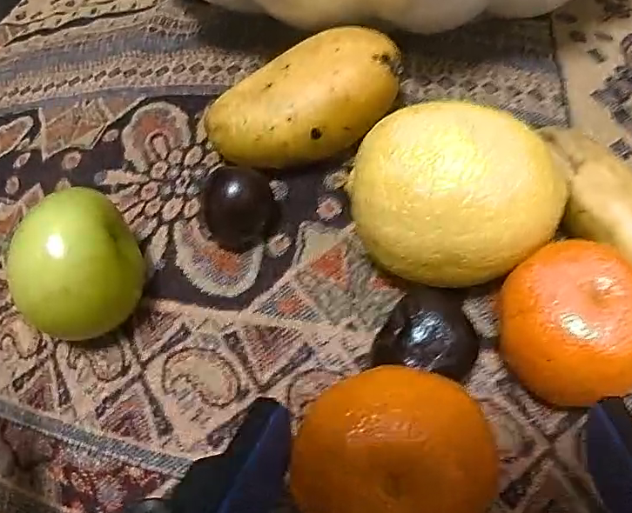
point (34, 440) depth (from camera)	0.159 m
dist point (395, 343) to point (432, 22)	0.132 m
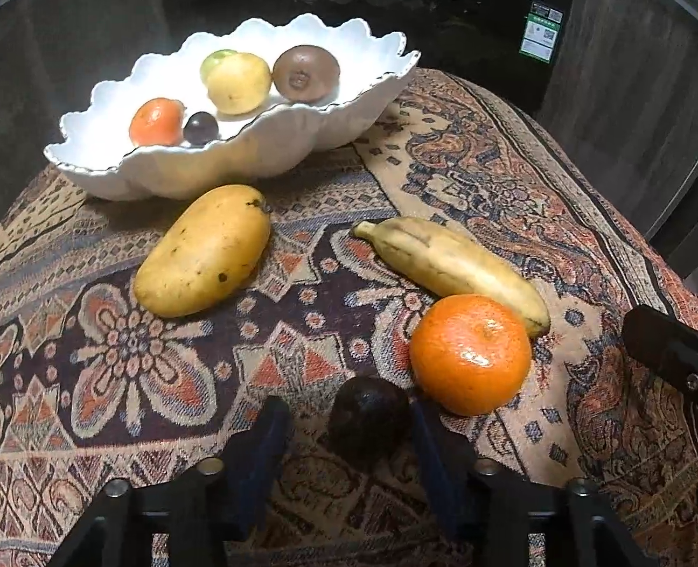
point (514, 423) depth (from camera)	0.115 m
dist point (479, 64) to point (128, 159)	0.447 m
